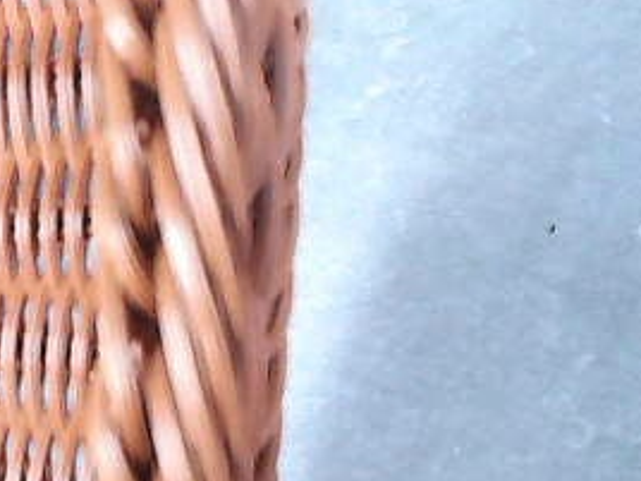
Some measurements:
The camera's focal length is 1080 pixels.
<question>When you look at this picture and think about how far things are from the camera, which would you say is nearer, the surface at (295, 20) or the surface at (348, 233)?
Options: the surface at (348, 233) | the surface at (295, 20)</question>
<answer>the surface at (295, 20)</answer>
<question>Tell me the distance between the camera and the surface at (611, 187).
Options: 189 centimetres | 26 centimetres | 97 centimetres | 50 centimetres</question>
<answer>50 centimetres</answer>
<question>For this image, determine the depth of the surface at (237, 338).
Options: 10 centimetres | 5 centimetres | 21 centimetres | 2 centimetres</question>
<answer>10 centimetres</answer>
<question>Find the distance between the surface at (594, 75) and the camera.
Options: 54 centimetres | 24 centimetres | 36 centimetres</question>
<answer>54 centimetres</answer>
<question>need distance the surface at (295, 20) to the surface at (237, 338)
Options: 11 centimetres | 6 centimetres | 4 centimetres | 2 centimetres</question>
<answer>4 centimetres</answer>
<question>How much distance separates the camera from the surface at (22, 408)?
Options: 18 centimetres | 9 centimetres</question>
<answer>18 centimetres</answer>
